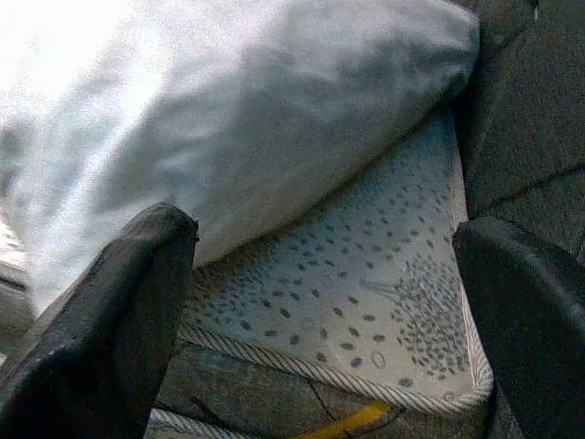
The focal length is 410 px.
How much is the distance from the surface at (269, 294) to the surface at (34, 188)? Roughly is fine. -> about 168 millimeters
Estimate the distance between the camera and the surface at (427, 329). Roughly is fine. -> about 293 millimeters
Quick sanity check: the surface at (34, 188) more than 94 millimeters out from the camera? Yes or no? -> yes
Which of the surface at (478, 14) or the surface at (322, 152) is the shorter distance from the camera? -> the surface at (322, 152)
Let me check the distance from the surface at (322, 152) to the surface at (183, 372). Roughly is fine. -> about 174 millimeters
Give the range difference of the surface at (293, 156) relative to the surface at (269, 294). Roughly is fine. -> about -46 millimeters
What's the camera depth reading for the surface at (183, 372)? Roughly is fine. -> about 269 millimeters
